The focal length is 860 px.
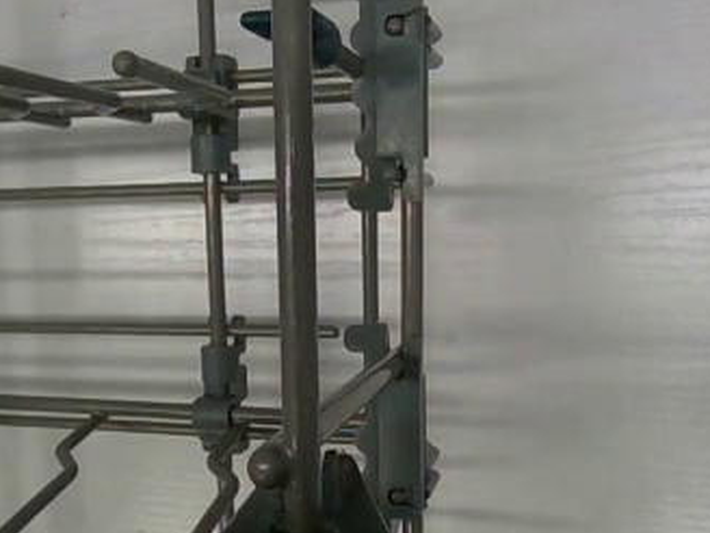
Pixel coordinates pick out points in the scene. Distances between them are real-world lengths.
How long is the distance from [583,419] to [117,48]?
183 millimetres

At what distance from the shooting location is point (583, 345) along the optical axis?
245 millimetres

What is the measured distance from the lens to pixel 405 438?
6.81 inches

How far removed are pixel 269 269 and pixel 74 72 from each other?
9.0 centimetres

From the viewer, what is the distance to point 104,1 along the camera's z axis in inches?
10.91

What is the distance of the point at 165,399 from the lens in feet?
0.909

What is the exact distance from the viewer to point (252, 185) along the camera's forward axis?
24.0cm

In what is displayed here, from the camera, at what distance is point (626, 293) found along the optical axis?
242 mm

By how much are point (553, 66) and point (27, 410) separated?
0.193 meters

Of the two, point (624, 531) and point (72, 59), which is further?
point (72, 59)

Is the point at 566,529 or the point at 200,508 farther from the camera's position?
the point at 200,508

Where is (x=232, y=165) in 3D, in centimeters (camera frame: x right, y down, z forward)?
(-3.3, -2.7, 23.6)

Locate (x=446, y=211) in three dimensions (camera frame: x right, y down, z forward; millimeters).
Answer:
(27, -16, 254)

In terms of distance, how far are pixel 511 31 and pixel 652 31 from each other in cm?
3.8

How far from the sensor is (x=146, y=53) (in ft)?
0.900

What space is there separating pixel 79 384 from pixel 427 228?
12.8cm

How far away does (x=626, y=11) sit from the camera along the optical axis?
241 millimetres

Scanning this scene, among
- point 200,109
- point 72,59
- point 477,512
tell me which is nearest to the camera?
point 200,109

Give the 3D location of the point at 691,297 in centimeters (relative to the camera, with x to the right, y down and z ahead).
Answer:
(9.3, 0.9, 23.8)

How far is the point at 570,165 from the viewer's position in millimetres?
245

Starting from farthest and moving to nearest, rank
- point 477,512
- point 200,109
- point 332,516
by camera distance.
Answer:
1. point 477,512
2. point 200,109
3. point 332,516

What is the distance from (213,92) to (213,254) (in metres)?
0.043
